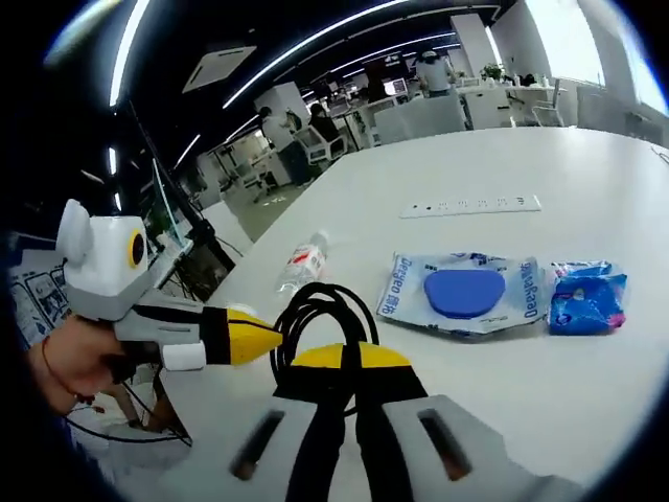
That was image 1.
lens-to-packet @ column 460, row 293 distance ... 9.6 inches.
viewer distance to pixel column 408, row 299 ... 11.0 inches.
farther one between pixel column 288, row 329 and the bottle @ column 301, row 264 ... The bottle @ column 301, row 264.
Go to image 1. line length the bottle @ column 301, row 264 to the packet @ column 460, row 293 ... 9.9 inches.
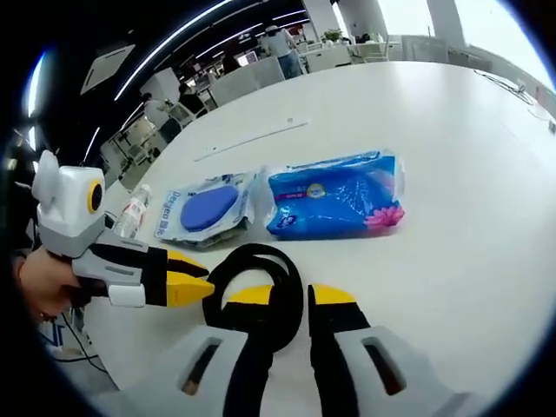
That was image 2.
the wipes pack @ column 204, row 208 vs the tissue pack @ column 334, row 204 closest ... The tissue pack.
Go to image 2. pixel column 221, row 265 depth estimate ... 7.0 inches.
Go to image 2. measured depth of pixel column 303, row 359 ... 4.0 inches.
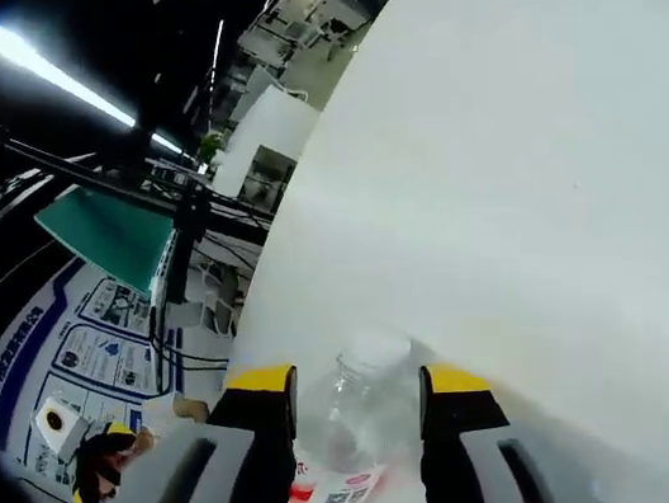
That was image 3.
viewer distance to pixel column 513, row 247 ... 4.1 inches.
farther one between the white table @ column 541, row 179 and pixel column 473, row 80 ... Pixel column 473, row 80.
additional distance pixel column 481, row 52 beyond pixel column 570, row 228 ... 2.4 inches.
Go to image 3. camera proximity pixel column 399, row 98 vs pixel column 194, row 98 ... Pixel column 399, row 98.
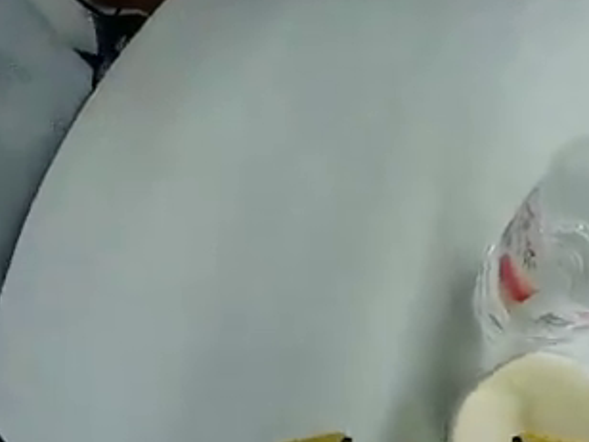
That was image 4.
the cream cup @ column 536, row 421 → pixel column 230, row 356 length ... 6.4 inches.
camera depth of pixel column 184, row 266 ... 9.7 inches.
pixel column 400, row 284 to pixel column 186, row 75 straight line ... 9.5 inches.
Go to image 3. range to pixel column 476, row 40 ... 5.8 inches.
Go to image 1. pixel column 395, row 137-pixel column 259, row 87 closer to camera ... Pixel column 395, row 137.
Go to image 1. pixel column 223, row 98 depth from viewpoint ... 140.9 inches.
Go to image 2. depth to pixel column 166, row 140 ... 127.6 inches.
